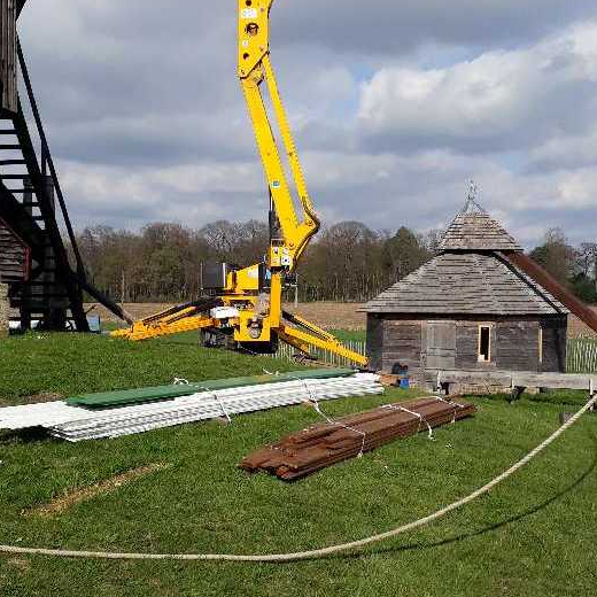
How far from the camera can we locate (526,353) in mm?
22462

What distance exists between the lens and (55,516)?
21.9ft

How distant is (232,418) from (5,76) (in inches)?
344

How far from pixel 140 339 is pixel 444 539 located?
13.1 meters

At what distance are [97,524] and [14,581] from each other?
1.28 metres

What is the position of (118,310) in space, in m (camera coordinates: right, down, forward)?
(-5.40, 0.36, 20.90)

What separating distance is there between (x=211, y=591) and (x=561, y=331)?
20883 mm

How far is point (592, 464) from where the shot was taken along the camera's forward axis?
11.1 meters

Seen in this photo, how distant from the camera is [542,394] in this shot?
21251mm

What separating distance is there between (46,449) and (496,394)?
48.1 ft

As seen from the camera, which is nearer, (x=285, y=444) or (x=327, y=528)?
(x=327, y=528)

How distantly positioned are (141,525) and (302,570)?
1.63 meters

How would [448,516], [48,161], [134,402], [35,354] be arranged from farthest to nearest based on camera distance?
1. [48,161]
2. [35,354]
3. [134,402]
4. [448,516]

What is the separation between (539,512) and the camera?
330 inches

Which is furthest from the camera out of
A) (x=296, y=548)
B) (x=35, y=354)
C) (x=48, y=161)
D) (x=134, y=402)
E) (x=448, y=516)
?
(x=48, y=161)

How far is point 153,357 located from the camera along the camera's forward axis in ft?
48.0

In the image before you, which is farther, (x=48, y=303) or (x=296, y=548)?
(x=48, y=303)

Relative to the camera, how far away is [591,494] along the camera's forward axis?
939 cm

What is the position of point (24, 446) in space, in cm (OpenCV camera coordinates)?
(-325, 175, 830)

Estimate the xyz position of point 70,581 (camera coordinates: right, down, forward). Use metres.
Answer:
(-1.79, 2.22, 5.51)

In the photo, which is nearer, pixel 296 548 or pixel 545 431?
pixel 296 548

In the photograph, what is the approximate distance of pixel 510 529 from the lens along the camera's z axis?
769cm

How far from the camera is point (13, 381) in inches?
429
